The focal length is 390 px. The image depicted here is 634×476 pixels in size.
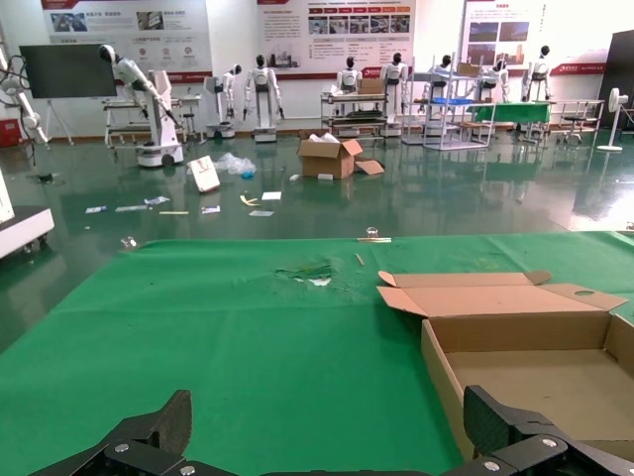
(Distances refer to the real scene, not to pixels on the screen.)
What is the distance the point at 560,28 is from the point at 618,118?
1.507 meters

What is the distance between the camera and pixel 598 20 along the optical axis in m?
5.289

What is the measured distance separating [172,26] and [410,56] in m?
3.271

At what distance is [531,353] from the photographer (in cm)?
46.7

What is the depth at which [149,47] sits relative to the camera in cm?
524.7

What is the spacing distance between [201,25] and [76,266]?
13.712ft

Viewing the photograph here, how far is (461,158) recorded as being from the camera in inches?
190.03

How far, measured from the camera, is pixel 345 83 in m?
5.238

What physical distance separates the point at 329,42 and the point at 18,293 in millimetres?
4882

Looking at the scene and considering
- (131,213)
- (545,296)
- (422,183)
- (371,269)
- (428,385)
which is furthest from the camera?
(422,183)

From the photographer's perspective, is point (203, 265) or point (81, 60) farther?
point (81, 60)

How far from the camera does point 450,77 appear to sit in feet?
15.467

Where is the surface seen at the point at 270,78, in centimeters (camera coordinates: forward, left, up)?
(543.6, 60.8, 220.3)

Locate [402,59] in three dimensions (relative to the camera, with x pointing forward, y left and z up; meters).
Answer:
(5.366, -1.226, 2.441)

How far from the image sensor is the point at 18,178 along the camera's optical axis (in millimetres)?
4297

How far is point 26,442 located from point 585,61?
278.38 inches

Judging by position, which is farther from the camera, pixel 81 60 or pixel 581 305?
pixel 81 60

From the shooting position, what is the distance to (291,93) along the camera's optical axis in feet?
19.016

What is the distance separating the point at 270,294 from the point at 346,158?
11.917ft

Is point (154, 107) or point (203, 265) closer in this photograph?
point (203, 265)

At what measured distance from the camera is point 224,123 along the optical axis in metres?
5.844

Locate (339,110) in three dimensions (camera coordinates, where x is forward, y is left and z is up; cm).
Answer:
(554.1, -35.6, 178.8)

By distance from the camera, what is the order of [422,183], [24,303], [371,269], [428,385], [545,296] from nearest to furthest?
[428,385], [545,296], [371,269], [24,303], [422,183]
